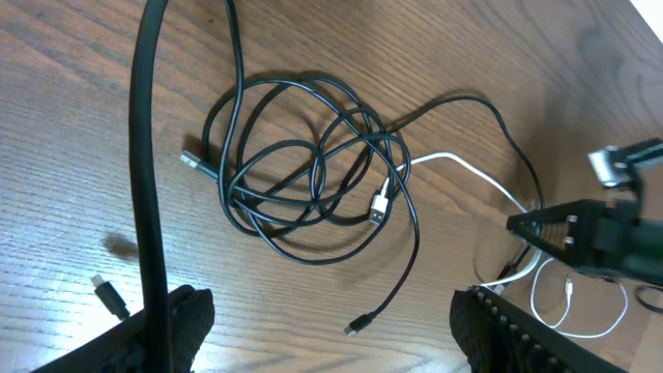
If the gripper were to line up with the small plug at pixel x=378, y=206, would it shift left or right? Reply in plain English.
Answer:
I'm going with right.
camera to the small plug at pixel x=378, y=206 distance pls
In millimetres, please. Reply in plain English.
Answer:
The depth is 326 millimeters.
